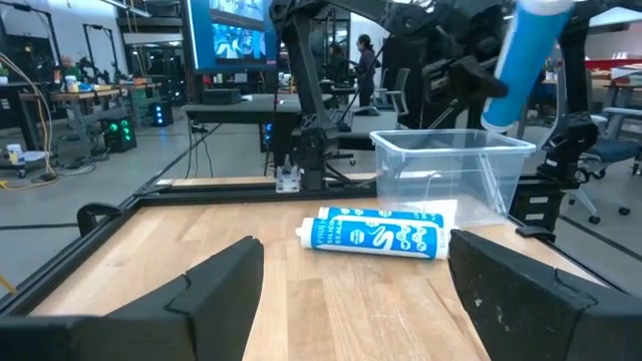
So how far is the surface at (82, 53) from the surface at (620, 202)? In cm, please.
639.8 cm
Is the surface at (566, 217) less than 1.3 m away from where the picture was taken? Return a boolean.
False
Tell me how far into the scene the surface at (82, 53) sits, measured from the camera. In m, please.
4.501 m
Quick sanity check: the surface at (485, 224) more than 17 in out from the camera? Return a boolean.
True
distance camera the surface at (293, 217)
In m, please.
0.620 m
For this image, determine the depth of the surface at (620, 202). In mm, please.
2601 mm
